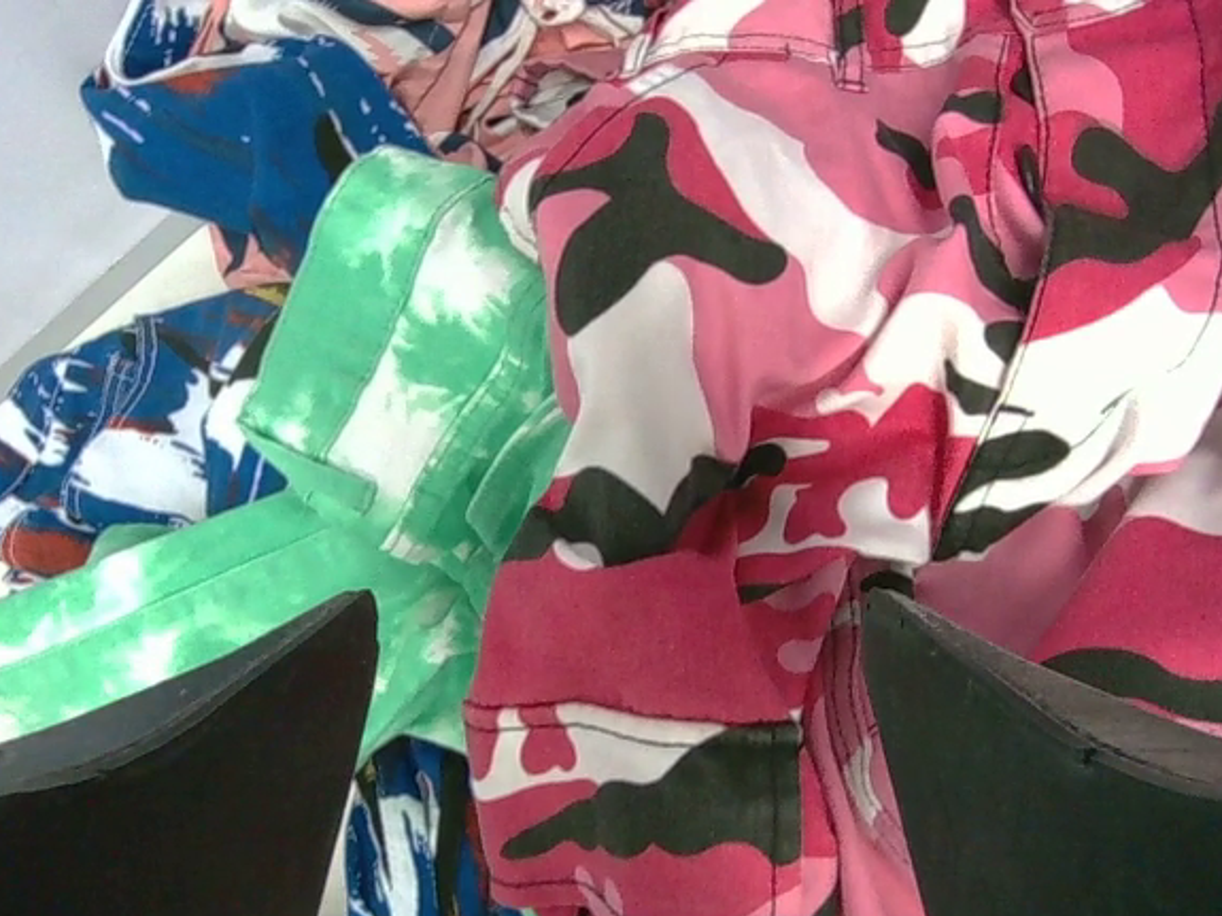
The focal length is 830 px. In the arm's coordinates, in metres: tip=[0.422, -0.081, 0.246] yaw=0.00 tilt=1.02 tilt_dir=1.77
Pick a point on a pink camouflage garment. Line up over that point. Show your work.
Pink camouflage garment: at (849, 426)
Where the gripper would land: (694, 607)
Offset right in the picture ≈ 0.036 m
Offset up in the picture ≈ 0.052 m
Picture right, in the arm's axes = (cos(yaw), sin(yaw)) = (cos(0.00), sin(0.00)) = (1.000, 0.000)
Picture up, in the arm's axes = (-sin(yaw), cos(yaw)) = (0.000, 1.000)
Move = offset right × picture right + offset up × picture up = 0.036 × (1.000, 0.000) + 0.052 × (0.000, 1.000) = (0.036, 0.052) m
New position = tip + move = (0.422, -0.081) + (0.036, 0.052) = (0.458, -0.029) m
Length of the move = √(0.036² + 0.052²) = 0.063 m
Lined up already (within 0.02 m)? 0.063 ≥ 0.02, so no
